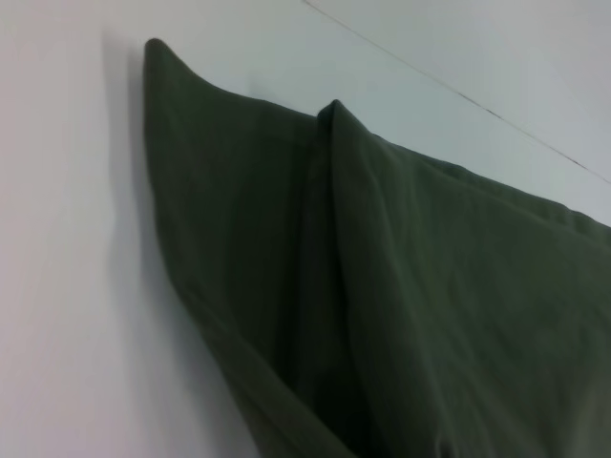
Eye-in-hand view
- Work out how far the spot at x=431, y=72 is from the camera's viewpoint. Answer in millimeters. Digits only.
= 393
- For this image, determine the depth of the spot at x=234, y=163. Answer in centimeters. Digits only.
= 24.8
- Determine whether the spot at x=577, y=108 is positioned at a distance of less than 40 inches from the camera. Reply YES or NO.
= YES
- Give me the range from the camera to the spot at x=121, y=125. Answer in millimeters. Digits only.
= 219
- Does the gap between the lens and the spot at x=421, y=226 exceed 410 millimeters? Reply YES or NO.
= NO
